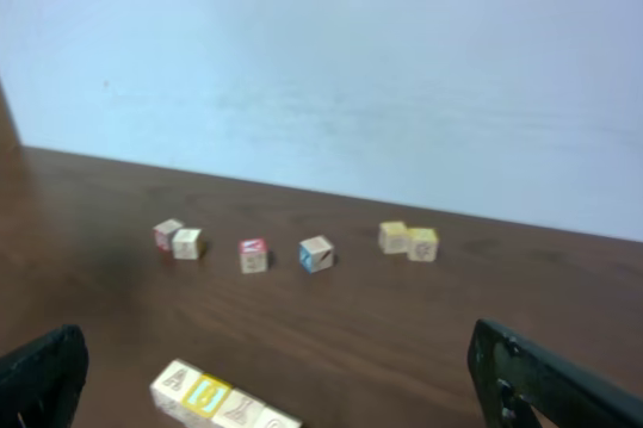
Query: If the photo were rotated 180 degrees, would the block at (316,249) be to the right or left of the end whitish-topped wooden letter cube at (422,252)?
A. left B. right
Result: B.
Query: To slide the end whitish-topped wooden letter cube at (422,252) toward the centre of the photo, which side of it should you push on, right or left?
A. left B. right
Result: B.
